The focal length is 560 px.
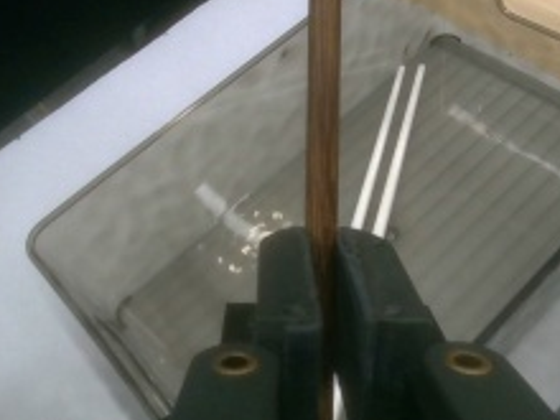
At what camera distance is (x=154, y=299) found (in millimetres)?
280

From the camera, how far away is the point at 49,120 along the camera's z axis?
0.37 metres

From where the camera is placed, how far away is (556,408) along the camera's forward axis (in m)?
0.22

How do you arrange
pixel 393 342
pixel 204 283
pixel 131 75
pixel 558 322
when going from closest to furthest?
pixel 393 342 < pixel 558 322 < pixel 204 283 < pixel 131 75

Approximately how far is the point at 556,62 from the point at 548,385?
6.81 inches

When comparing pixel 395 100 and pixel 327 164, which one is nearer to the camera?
pixel 327 164

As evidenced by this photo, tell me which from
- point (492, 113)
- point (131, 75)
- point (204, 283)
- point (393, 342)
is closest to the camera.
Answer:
point (393, 342)

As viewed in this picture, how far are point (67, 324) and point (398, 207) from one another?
18.0 cm

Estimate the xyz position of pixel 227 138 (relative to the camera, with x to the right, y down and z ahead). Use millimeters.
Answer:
(-25, -34, 271)

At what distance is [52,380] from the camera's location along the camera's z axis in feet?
0.88

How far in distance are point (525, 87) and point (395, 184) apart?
0.315 ft

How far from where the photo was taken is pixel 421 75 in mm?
325

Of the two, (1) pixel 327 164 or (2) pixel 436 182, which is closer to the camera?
(1) pixel 327 164

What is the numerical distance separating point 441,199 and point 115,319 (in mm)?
175

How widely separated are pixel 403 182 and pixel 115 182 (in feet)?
0.47

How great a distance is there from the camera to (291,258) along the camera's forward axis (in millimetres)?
83

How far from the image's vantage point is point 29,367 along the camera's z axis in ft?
0.89

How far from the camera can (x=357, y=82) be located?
317 mm

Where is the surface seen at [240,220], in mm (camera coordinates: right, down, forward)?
(-21, 6, 296)

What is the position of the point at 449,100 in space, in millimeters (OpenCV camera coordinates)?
(95, -61, 314)

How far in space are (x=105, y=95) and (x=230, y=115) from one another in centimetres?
15.1

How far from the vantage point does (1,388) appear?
0.27m

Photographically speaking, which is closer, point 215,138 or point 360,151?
point 215,138
